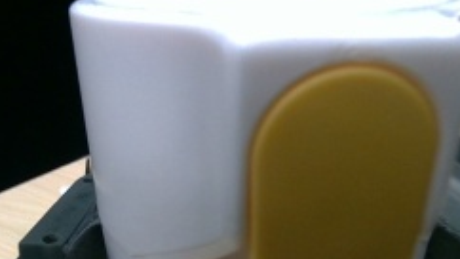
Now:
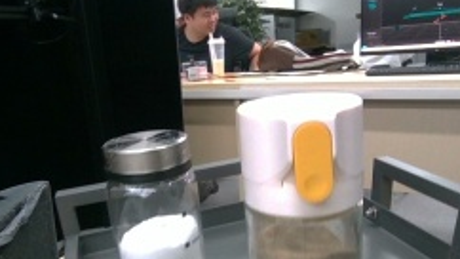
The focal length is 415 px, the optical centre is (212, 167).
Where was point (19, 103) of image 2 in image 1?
[38, 17]
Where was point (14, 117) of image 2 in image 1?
[32, 31]
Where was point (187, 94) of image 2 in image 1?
hidden
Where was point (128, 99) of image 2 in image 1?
hidden
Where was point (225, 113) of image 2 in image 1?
hidden
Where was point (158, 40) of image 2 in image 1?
out of view
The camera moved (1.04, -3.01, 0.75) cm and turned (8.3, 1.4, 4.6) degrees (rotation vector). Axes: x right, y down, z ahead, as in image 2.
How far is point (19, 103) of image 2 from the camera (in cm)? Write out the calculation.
Match in image 1: (38, 17)
Lens distortion: small
Corrected for the turn = (38, 17) rotated by (-8.3, -1.4, -4.6) degrees = (24, 95)
Parallax in y = 95 - 103 = -8 px, too small to triangulate
Depth by eye ≈ 138.5 cm
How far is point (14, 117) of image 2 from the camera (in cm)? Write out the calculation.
Match in image 1: (32, 31)
Lens distortion: small
Corrected for the turn = (32, 31) rotated by (-8.3, -1.4, -4.6) degrees = (18, 109)
Parallax in y = 109 - 117 = -8 px, too small to triangulate
Depth by eye ≈ 137.0 cm
